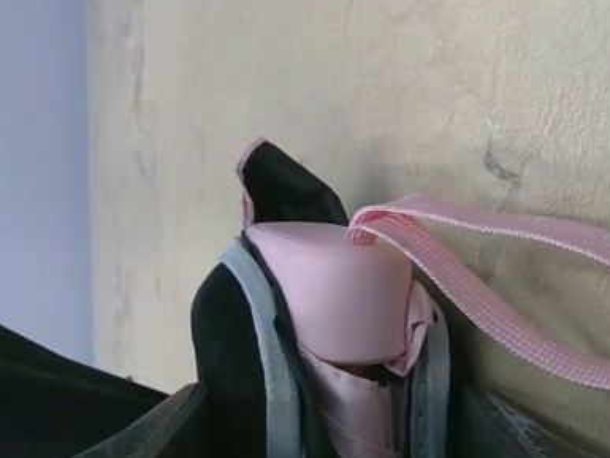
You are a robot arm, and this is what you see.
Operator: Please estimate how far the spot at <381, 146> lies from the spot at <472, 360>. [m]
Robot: 0.064 m
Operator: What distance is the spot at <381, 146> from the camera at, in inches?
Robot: 7.3 in
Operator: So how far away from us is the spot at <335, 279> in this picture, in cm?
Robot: 13.4 cm
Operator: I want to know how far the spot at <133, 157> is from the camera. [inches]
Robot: 20.2 in
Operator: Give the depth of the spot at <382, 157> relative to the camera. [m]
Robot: 0.185 m
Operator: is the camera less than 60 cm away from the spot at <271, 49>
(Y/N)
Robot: Y
